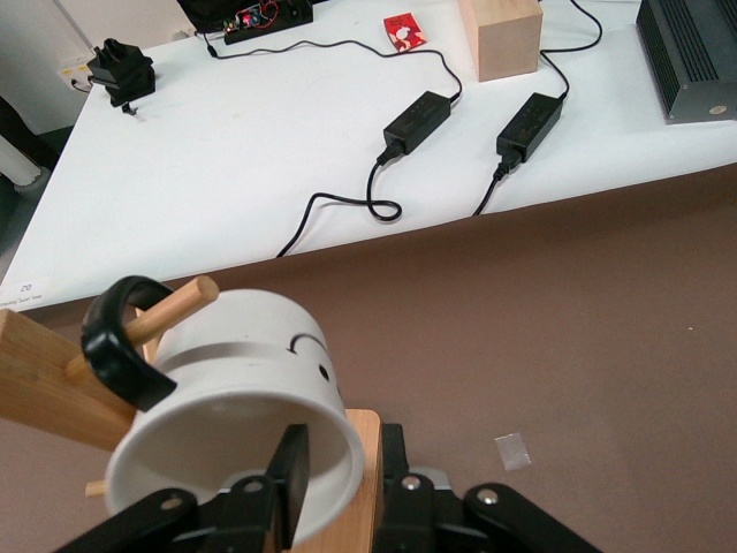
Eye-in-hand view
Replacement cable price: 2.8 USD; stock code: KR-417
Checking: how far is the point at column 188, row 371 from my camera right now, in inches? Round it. 7
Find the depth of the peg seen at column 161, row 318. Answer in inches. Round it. 6
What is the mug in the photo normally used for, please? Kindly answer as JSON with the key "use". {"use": "holding drinks such as coffee or tea"}
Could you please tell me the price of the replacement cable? 2.8 USD
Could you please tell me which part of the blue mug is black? The mug is actually white, and its handle is the black part.
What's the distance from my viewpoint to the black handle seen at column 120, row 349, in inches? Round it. 6
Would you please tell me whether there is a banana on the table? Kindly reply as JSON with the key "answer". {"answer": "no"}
